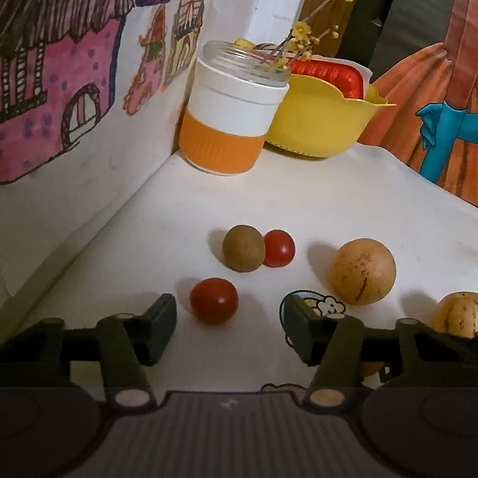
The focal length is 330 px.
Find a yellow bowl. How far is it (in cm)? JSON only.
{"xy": [315, 121], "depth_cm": 32.8}
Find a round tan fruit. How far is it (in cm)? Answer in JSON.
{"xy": [362, 273], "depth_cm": 19.6}
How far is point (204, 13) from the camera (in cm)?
22.7
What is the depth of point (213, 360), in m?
0.153
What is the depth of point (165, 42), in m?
0.166
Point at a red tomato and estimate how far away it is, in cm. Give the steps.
Location: (213, 297)
Endpoints: (191, 306), (238, 295)
Size in the image = √((238 − 191)² + (306 − 295)²) = 48 px
Actual size ≈ 2.4 cm
Depth = focal length × actual size / size in the image = 330 × 2.4 / 48 = 16.5 cm
